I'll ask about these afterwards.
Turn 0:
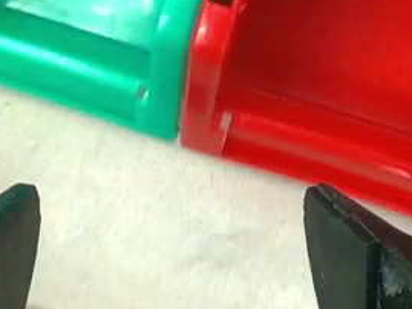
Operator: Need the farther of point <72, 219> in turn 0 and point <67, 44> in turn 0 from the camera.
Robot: Looking at point <72, 219> in turn 0 and point <67, 44> in turn 0, the one further back is point <72, 219> in turn 0.
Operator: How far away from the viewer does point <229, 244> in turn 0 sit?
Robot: From where the picture was taken, point <229, 244> in turn 0 is about 256 mm away.
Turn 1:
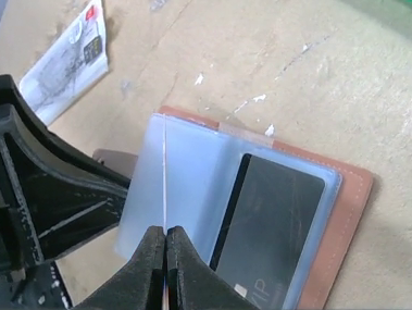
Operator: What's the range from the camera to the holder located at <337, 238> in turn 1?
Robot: From the lens, the holder located at <337, 238> in turn 1 is about 207 mm away.
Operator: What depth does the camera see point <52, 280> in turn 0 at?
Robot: Point <52, 280> in turn 0 is at a depth of 270 mm.
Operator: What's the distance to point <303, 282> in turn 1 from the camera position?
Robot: The camera sees point <303, 282> in turn 1 at a depth of 209 mm.
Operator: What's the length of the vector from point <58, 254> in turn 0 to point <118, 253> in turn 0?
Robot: The straight-line distance between point <58, 254> in turn 0 and point <118, 253> in turn 0 is 28 mm.
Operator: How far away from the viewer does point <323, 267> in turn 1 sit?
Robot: The depth of point <323, 267> in turn 1 is 210 mm.
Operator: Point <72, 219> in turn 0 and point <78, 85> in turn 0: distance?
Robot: The real-world distance between point <72, 219> in turn 0 and point <78, 85> in turn 0 is approximately 78 mm.
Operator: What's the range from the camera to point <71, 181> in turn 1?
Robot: Point <71, 181> in turn 1 lies at roughly 234 mm from the camera.
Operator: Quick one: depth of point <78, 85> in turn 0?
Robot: In camera coordinates, point <78, 85> in turn 0 has a depth of 207 mm.
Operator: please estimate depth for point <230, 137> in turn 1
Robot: Seen from the camera, point <230, 137> in turn 1 lies at a depth of 255 mm.
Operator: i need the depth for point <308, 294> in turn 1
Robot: The depth at point <308, 294> in turn 1 is 212 mm.
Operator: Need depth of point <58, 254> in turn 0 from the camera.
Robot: From where the picture was taken, point <58, 254> in turn 0 is about 267 mm away.
